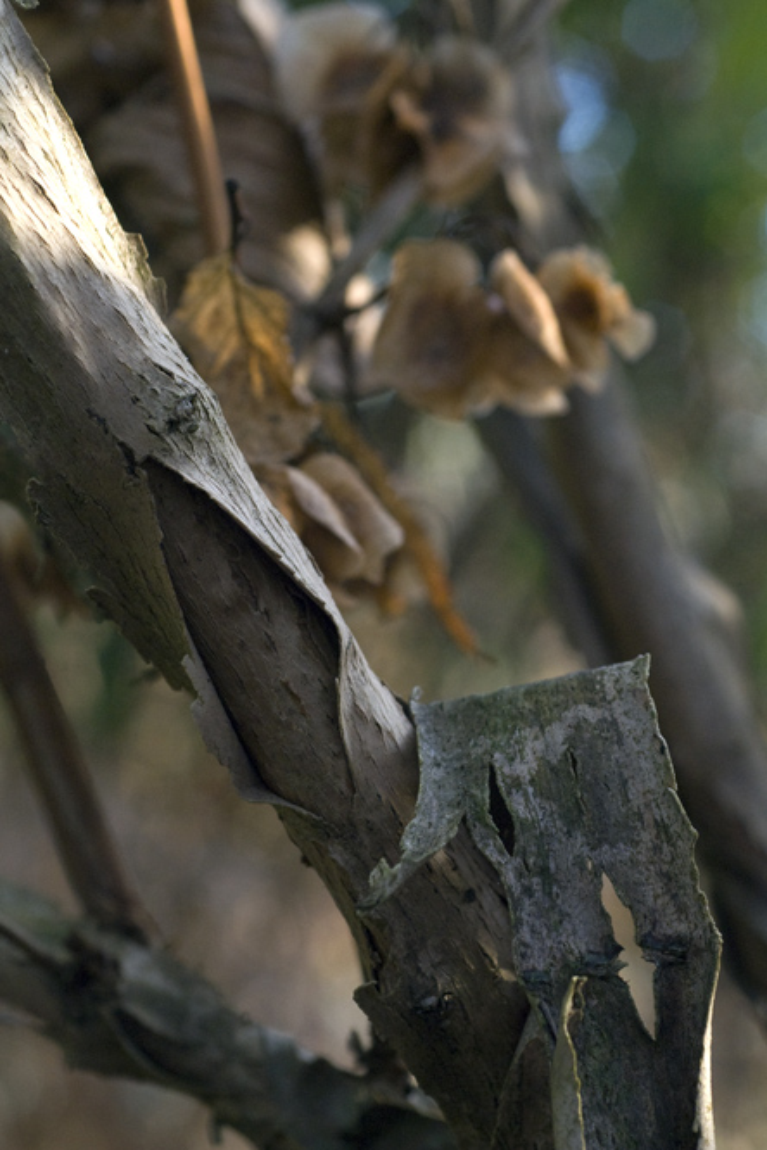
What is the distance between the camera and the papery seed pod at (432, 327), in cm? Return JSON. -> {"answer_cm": 19.4}
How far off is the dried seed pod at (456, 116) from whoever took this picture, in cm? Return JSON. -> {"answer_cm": 21.0}
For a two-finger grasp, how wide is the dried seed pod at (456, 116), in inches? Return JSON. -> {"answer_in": 0.7}
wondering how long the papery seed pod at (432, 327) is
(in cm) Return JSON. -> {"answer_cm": 2.5}
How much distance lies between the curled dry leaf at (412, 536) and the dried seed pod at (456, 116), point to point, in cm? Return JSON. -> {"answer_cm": 7.1}
